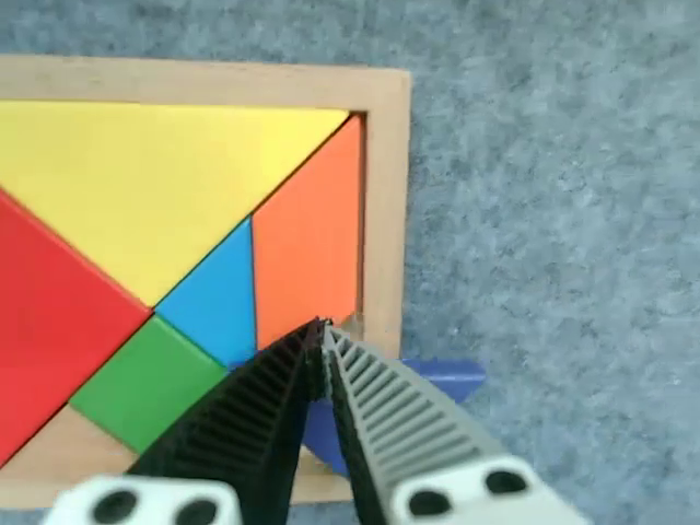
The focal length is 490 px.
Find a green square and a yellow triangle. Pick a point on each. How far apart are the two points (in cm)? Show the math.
Green square: at (156, 376), depth ~ 12.7 cm
Yellow triangle: at (139, 185), depth ~ 11.4 cm
Gap across the image ~ 4.7 cm
Depth gap = 12.7 - 11.4 = 1.3 cm
Distance = sqrt(gap across the image**2 + depth gap**2) = sqrt(4.7**2 + 1.3**2) = 4.9 cm
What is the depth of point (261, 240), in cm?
12.0
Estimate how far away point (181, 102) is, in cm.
11.0
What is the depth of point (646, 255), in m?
0.137
